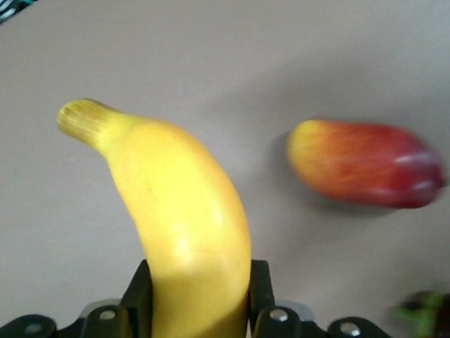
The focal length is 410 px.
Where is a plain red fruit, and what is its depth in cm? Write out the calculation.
Location: (369, 164)
Opposite edges: (287, 153), (443, 172)
Apparent span = sqrt((443 - 287)**2 + (172 - 153)**2) = 157 px
Actual span ~ 11.8 cm
Depth = focal length * actual span / apparent span = 410 * 11.8 / 157 = 30.8 cm
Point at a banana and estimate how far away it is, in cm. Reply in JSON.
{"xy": [184, 206], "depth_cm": 13.1}
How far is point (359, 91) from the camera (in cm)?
35.1
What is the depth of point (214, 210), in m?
0.133
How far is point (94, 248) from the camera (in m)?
0.379
